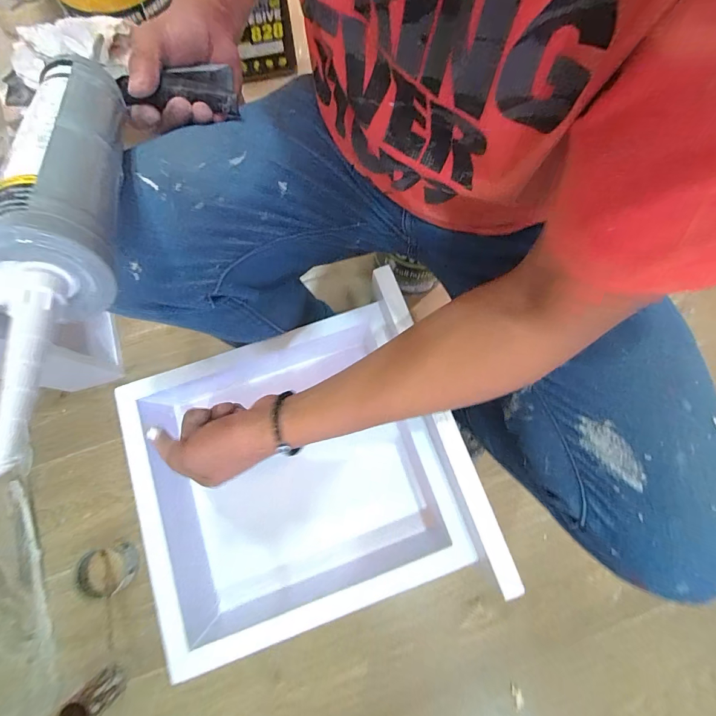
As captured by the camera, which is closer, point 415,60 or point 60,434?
point 415,60

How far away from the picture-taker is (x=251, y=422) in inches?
11.88

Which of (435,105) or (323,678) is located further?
(323,678)

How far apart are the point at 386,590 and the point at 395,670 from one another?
34.7 cm

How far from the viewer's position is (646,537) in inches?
9.96

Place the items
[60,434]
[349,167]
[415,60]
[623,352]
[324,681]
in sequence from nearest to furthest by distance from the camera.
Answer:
[415,60] < [623,352] < [349,167] < [324,681] < [60,434]

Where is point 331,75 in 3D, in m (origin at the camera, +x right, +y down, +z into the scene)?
(-0.021, -0.226, 0.281)

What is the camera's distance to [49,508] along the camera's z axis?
651mm

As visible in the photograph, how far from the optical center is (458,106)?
198 millimetres

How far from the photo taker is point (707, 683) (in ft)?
1.960

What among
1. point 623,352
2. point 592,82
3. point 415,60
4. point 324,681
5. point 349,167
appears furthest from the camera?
point 324,681

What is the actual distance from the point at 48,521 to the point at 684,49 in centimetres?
95.1

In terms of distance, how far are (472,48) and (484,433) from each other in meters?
0.357

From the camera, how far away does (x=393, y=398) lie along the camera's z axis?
269 millimetres

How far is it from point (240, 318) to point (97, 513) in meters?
0.554

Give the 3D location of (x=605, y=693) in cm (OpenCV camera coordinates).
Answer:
(42.2, 57.1, 59.8)

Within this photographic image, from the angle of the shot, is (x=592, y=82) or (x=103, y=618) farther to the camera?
(x=103, y=618)

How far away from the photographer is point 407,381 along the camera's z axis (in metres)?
0.266

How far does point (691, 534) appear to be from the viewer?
24.2 cm

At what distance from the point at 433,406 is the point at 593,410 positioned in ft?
0.445

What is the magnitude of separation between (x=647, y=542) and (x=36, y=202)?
414mm

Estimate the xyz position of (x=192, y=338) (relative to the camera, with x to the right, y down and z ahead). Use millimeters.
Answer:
(-336, -39, 715)

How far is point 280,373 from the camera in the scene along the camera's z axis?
501 millimetres
